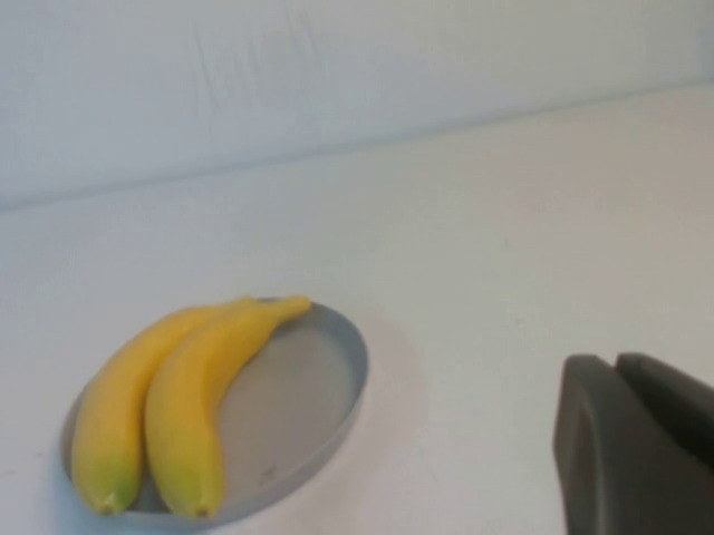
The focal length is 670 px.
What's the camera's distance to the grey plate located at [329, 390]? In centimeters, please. 40.5 cm.
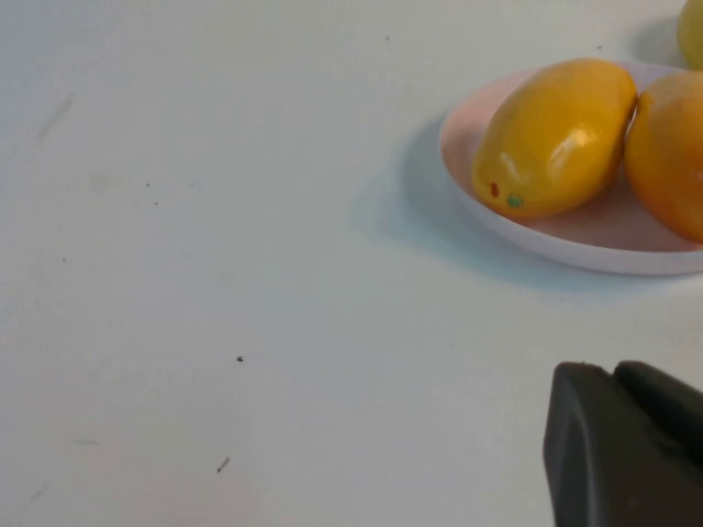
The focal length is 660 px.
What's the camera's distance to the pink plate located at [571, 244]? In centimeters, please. 29.0 cm.
